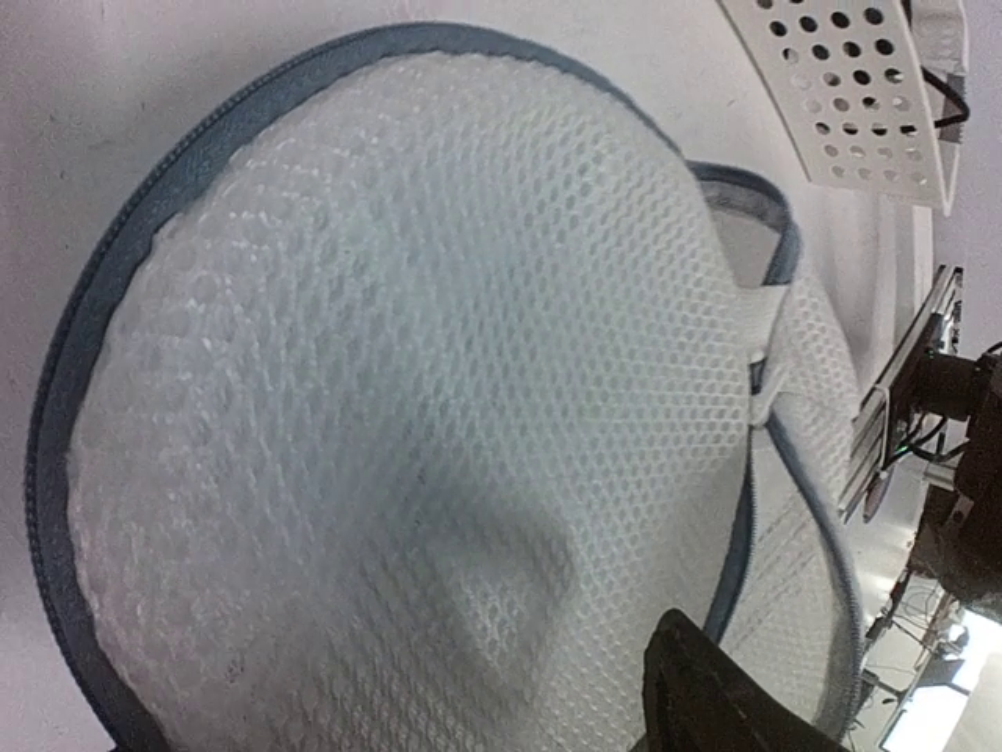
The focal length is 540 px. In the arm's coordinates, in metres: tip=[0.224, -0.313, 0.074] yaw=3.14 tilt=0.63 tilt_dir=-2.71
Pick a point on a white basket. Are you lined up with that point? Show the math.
White basket: pixel (839, 69)
Going straight down, the gripper lands at: (356, 514)
Error right in the picture: about 0.195 m
Error up in the picture: about 0.164 m
Picture right, in the arm's axes = (cos(yaw), sin(yaw)) = (cos(3.14), sin(3.14)) = (-1.000, 0.002)
Picture up, in the arm's axes = (-sin(yaw), cos(yaw)) = (-0.002, -1.000)
Move = error right * picture right + error up * picture up = 0.195 * (-1.000, 0.002) + 0.164 * (-0.002, -1.000) = (-0.195, -0.164) m
Goal = tip + move = (0.224, -0.313) + (-0.195, -0.164) = (0.029, -0.477) m
Distance to move = sqrt((-0.195)^2 + (-0.164)^2) = 0.255 m
Lined up (within 0.02 m)? 0.255 >= 0.02, so no
